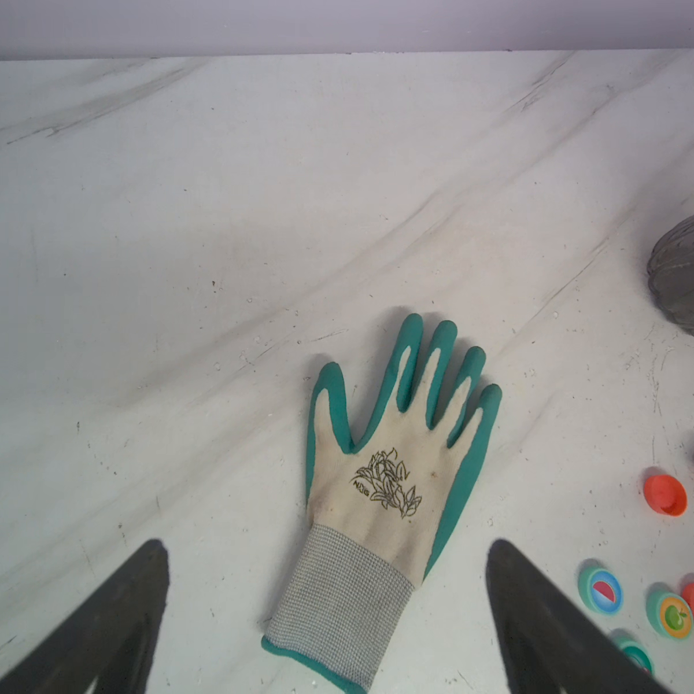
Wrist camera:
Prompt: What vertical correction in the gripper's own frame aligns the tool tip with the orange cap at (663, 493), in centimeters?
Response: 13.2 centimeters down

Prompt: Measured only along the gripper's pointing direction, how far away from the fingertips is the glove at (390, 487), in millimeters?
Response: 128 millimeters

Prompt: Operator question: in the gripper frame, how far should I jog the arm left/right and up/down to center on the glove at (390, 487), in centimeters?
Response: 3.8 centimeters right, 10.9 centimeters down

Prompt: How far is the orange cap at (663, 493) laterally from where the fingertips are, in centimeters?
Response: 24.1 centimeters right

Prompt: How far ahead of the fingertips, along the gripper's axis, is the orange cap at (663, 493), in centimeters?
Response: 14.4 centimeters

